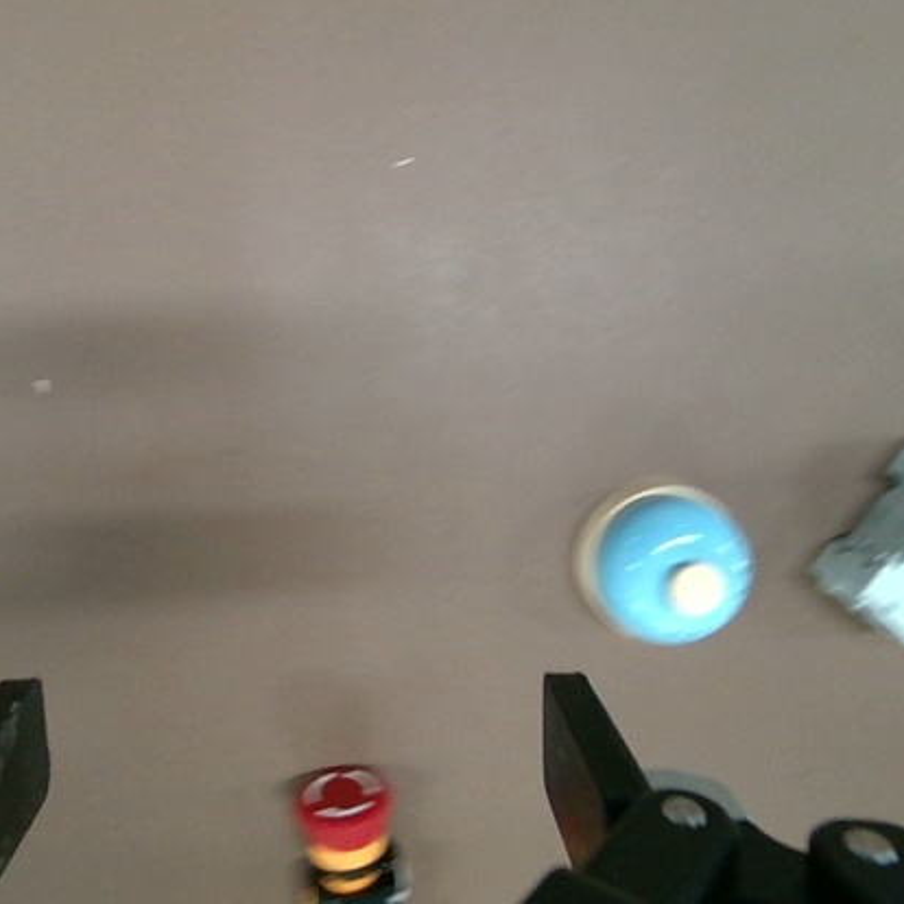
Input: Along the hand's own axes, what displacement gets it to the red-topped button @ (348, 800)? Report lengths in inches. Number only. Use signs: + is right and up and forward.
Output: 0.5, -4.9, 6.2
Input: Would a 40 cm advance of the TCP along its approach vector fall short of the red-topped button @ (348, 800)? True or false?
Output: False
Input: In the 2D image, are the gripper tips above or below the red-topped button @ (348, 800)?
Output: Above
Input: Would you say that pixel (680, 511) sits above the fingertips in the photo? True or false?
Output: True
